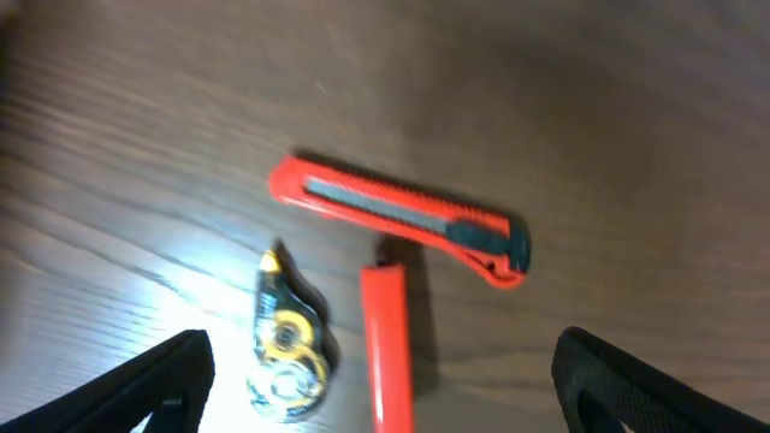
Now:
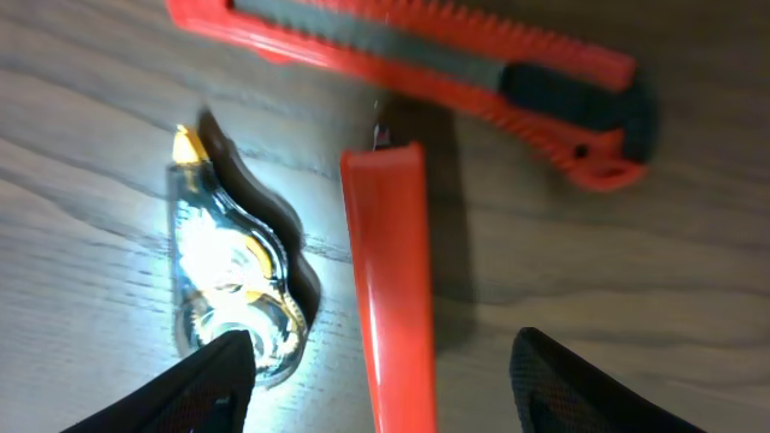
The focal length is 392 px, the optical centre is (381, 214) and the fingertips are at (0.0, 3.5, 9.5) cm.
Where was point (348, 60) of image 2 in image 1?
[365, 218]
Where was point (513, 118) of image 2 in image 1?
[453, 248]
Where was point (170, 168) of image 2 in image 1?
[257, 274]
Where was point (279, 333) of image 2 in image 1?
[313, 382]
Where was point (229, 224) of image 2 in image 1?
[289, 307]
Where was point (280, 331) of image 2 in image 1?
[314, 380]
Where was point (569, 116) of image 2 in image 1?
[482, 248]
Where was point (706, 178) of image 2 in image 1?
[564, 281]
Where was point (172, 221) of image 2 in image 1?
[256, 305]
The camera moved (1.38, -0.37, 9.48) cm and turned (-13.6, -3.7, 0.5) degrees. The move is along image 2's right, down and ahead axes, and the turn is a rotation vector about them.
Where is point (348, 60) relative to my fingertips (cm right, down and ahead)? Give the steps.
Same point in image 1: (365, 218)
Lens distortion: small
With the camera's turn undone = (365, 218) rotated by (13.6, 3.7, -0.5) degrees = (390, 123)
Disparity in y = 123 − 60 = 63 px
Pixels from centre = 123 − 214 = -91 px
Depth = (focal length × move down − pixels from centre × move ahead) ÷ disparity = (392 × (-0.37) − (-91) × 9.48) ÷ 63 = (-145.04 − (-862.68)) ÷ 63 = 717.64 ÷ 63 = 11.4 cm
Right of the camera = (x − centre x) × depth ÷ focal length = (348 − 381) × 11.4 ÷ 392 = -1.0 cm
Down from the camera = (y − centre y) × depth ÷ focal length = (60 − 214) × 11.4 ÷ 392 = -4.5 cm
Offset = (right, down, depth) − fingertips = (-1.0, -4.5, 11.4) − (0.0, 3.5, 9.5) = (-1.0, -8.0, 1.9) cm
Between the fingers? no
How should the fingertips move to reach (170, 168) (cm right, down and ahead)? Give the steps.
Same point in image 1: (257, 274)
Lens distortion: small
With the camera's turn undone = (257, 274) rotated by (13.6, 3.7, -0.5) degrees = (285, 181)
Disparity in x = 285 − 170 = 115 px
Pixels from centre = 285 − 381 = -96 px
Depth = (focal length × move right − pixels from centre × move ahead) ÷ disparity = (392 × 1.38 − (-96) × 9.48) ÷ 115 = (540.96 − (-910.08)) ÷ 115 = 1451.04 ÷ 115 = 12.6 cm
Right of the camera = (x − centre x) × depth ÷ focal length = (170 − 381) × 12.6 ÷ 392 = -6.8 cm
Down from the camera = (y − centre y) × depth ÷ focal length = (168 − 214) × 12.6 ÷ 392 = -1.5 cm
Offset = (right, down, depth) − fingertips = (-6.8, -1.5, 12.6) − (0.0, 3.5, 9.5) = (-6.8, -5.0, 3.1) cm
Between the fingers? no
